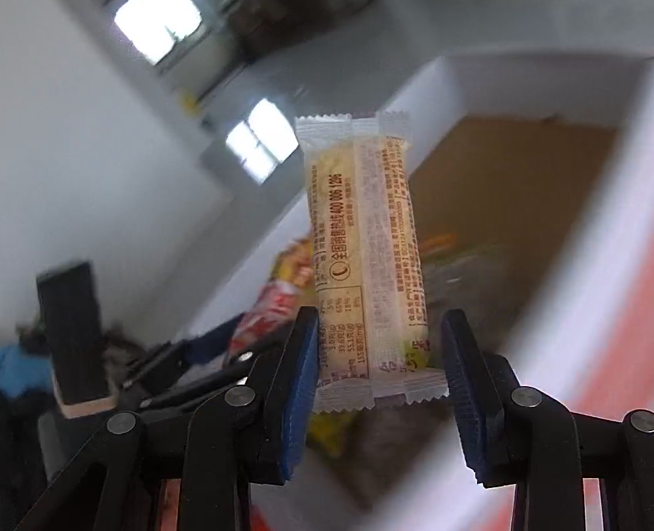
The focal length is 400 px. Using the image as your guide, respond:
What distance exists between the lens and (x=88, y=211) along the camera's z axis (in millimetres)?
1947

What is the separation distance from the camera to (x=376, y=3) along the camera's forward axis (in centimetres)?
354.7

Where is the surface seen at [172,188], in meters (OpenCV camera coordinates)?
(-0.919, -0.427, 2.234)

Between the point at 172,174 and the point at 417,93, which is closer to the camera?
the point at 417,93

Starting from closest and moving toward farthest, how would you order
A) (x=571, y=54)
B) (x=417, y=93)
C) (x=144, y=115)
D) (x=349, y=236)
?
(x=349, y=236) < (x=571, y=54) < (x=417, y=93) < (x=144, y=115)

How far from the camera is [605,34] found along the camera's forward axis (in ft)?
4.05

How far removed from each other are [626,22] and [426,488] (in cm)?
201.3

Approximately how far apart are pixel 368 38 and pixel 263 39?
2.23 metres

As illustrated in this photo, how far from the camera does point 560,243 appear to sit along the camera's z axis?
31.1 cm

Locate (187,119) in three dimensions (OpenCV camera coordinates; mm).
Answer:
(-1280, -1264, 3318)

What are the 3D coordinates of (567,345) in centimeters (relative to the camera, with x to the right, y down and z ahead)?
(15.8, 5.8, 23.3)

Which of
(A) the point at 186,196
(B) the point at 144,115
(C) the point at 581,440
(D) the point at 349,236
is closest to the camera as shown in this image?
(C) the point at 581,440

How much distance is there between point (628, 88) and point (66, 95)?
226.1 cm

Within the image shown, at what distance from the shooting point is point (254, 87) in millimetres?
3927

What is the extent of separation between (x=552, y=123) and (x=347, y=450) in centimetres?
40.5

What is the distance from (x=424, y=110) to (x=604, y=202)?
33.0cm

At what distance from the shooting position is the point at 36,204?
173.6cm

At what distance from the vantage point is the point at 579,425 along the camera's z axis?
67 mm

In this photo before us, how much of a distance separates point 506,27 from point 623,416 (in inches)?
86.69

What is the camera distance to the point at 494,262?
10.39 inches

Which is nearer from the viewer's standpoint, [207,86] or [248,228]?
[248,228]

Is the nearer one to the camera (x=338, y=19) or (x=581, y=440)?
(x=581, y=440)

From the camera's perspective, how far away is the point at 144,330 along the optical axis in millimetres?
2159
